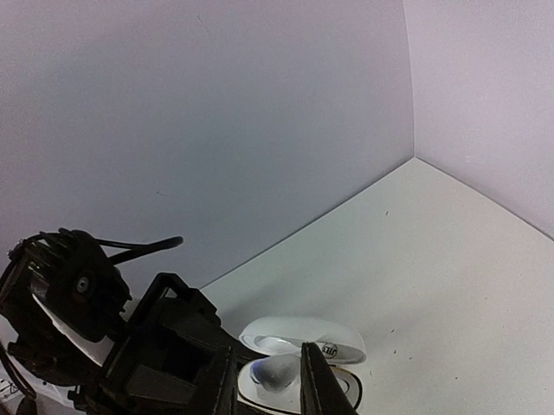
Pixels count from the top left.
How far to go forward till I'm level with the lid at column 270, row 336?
Approx. 19 mm
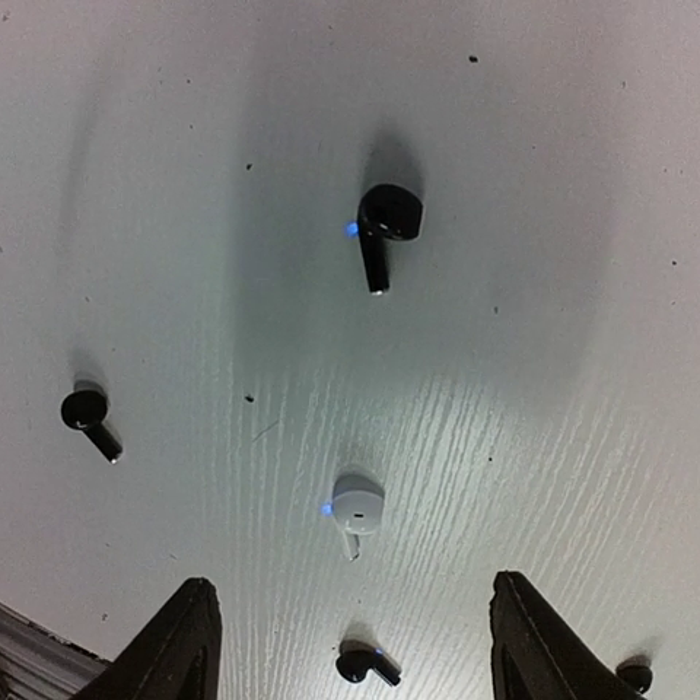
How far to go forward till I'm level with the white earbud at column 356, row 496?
Approx. 66 mm
